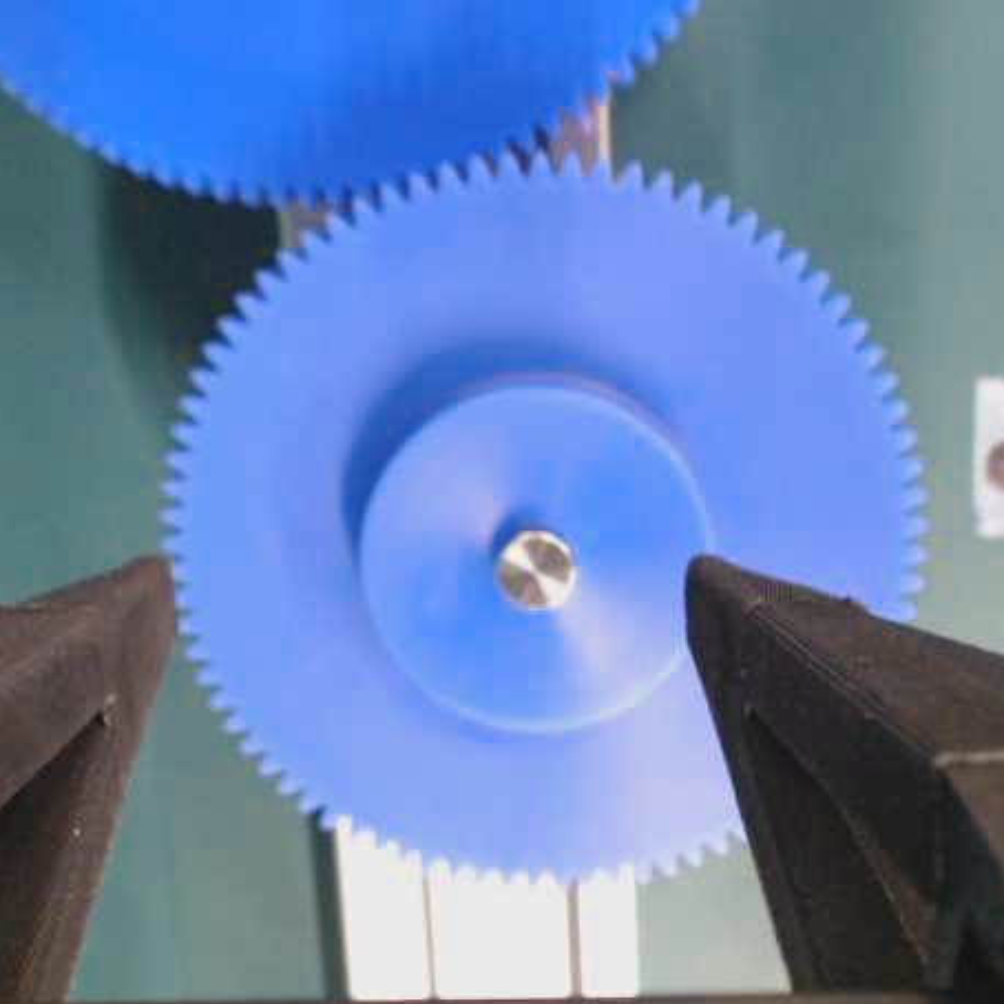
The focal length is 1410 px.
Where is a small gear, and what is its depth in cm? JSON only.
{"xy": [520, 392], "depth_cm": 21.4}
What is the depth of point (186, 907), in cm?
32.5
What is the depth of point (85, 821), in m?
0.137
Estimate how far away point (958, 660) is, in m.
0.119
